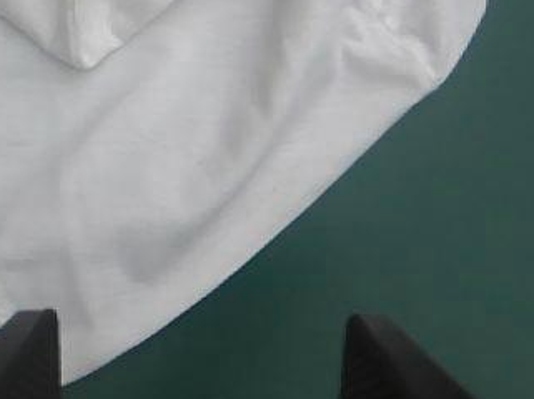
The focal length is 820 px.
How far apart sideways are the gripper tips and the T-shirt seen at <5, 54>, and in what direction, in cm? 6.5 cm left
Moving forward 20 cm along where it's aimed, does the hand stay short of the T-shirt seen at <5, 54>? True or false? false
